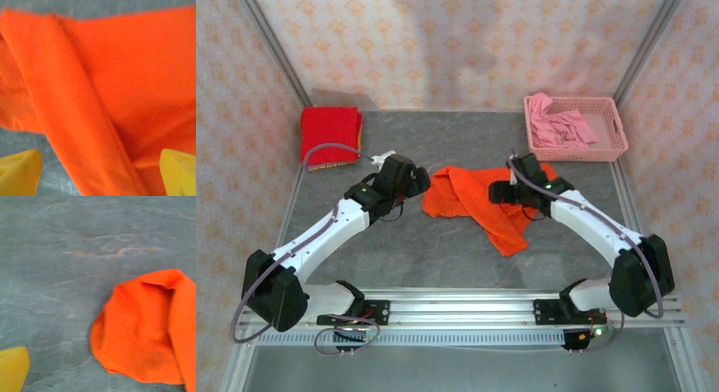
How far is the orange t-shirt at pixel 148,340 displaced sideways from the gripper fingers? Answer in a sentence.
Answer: Seen from the wrist camera, the orange t-shirt at pixel 148,340 is offset from the fingertips by 0.054 m right.
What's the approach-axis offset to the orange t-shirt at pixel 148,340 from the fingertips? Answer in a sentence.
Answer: The axial distance from the jaws to the orange t-shirt at pixel 148,340 is 0.132 m.
